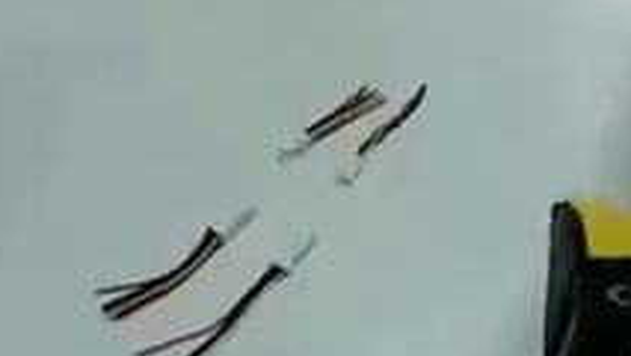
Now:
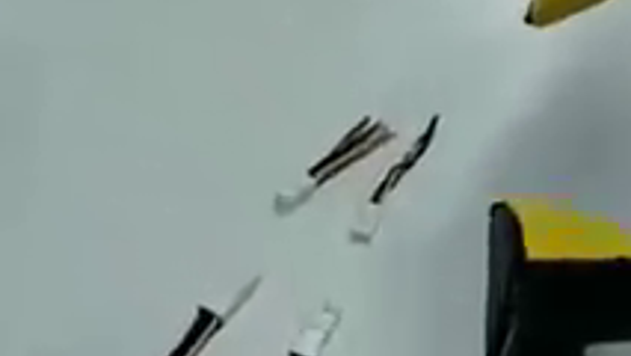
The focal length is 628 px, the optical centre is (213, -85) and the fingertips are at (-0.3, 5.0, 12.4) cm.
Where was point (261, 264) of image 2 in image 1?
[259, 198]
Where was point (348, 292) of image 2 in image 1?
[327, 221]
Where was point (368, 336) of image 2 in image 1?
[342, 255]
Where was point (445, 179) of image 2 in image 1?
[428, 139]
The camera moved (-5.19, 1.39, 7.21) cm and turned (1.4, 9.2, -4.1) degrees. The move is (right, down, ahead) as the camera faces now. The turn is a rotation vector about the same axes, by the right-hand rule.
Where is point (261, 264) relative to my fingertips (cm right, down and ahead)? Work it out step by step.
In image 1: (259, 198)
Lens distortion: large, but it mostly cancels out here
Without the rotation = (259, 198) rotated by (-1.4, -9.2, 4.1) degrees = (137, 217)
Disparity in x = 137 − 261 = -124 px
Pixels from centre = 137 − 213 = -76 px
Depth = (focal length × move right − pixels from centre × move ahead) / disparity = (628 × (-5.19) − (-76) × 7.21) / (-124) = (-3259.32 − (-547.96)) / (-124) = -2711.36 / (-124) = 21.9 cm
Right of the camera ≈ 1.9 cm
Down from the camera ≈ 13.7 cm
From the fingertips = (right, down, depth) − fingertips = (1.9, 13.7, 21.9) − (-0.3, 5.0, 12.4) = (2.2, 8.7, 9.5) cm
Is that point where the fingertips would close? no
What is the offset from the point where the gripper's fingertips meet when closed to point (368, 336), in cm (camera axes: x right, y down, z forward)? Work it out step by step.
In image 1: (342, 255)
Lens distortion: too large to triangulate
Estimated depth ≈ 18.6 cm
Right of the camera ≈ 5.7 cm
Down from the camera ≈ 15.3 cm
From the fingertips = (right, down, depth) − fingertips = (5.7, 15.3, 18.6) − (-0.3, 5.0, 12.4) = (6.0, 10.3, 6.2) cm
Is that point where the fingertips would close? no
